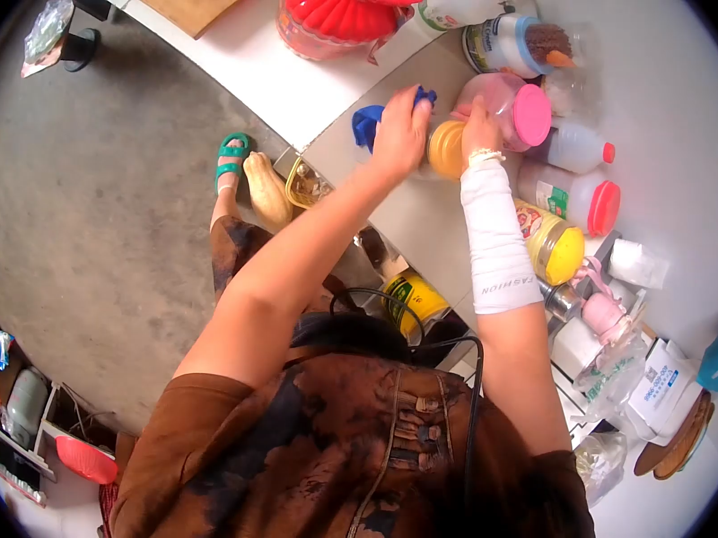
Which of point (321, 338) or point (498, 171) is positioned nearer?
point (498, 171)

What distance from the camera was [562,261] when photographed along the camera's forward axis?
1.564 feet

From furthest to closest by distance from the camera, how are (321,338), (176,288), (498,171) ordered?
(176,288) → (321,338) → (498,171)

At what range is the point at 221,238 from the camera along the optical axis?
2.136 feet

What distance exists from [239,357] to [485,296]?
0.271 metres

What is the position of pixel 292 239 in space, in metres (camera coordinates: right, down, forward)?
(-0.068, -0.030, 0.280)

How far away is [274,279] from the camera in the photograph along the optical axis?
26.4 centimetres

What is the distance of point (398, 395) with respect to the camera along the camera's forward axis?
0.231m

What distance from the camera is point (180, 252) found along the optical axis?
1013mm

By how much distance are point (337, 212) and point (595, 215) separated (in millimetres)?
584

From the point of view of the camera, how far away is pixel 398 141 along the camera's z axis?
32.1 centimetres

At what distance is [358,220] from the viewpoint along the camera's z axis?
323 millimetres

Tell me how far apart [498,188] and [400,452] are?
295mm

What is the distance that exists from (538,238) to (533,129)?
249 mm

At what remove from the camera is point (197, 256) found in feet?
3.405

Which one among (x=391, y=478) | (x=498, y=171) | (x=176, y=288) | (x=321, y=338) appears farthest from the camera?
(x=176, y=288)

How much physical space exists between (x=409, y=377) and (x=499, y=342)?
117 mm

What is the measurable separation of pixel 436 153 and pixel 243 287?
0.288 m

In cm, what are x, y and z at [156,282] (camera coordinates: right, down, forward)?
(-93.5, 6.5, 102.5)

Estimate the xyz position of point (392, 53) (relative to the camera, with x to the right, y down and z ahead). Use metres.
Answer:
(0.061, -0.390, 0.384)

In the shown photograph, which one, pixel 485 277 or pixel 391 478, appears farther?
pixel 485 277

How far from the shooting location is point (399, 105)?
0.329 m
